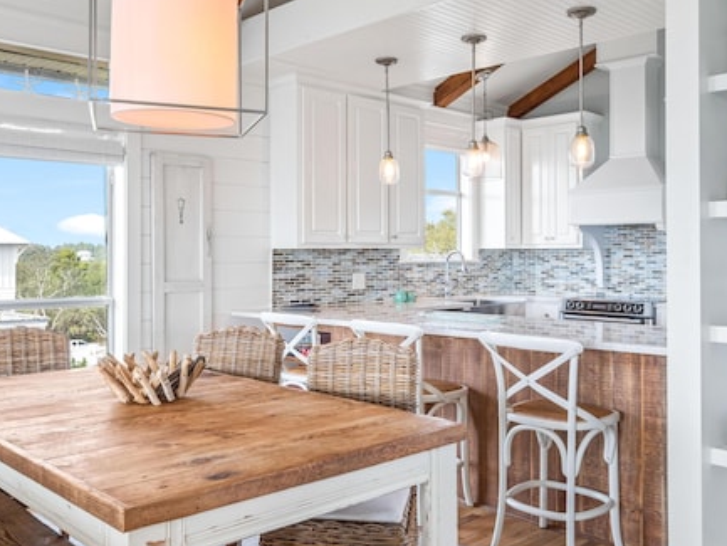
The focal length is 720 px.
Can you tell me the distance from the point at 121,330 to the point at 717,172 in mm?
3264

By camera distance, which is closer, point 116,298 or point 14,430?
point 14,430

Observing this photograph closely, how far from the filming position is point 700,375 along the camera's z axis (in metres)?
2.50

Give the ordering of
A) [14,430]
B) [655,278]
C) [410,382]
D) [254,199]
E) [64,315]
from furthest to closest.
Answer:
[655,278]
[254,199]
[64,315]
[410,382]
[14,430]

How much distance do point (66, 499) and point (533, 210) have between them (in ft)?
18.2

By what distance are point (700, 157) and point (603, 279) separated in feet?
13.1

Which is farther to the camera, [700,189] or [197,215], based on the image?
[197,215]

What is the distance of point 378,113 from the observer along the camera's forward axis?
5.23m

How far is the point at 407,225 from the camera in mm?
5466

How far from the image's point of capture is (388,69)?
459 cm

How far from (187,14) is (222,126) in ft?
1.20

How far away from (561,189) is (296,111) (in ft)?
8.85

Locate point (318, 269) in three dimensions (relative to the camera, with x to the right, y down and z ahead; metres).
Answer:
(-0.33, -0.02, 5.33)

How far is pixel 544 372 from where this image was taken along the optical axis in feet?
9.63

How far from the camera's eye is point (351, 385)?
8.06 feet

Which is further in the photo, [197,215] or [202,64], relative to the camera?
[197,215]

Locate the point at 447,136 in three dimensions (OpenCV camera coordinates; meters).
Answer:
(0.73, -1.18, 6.28)

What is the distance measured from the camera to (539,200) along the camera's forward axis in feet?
21.2

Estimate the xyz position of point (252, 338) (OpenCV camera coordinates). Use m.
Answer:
(-0.46, 0.27, 2.99)

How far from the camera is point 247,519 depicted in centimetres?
151

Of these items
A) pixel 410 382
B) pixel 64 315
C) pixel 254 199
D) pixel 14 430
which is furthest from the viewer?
pixel 254 199

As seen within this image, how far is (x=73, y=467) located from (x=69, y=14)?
3.28 metres

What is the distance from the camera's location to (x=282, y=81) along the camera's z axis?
15.8ft
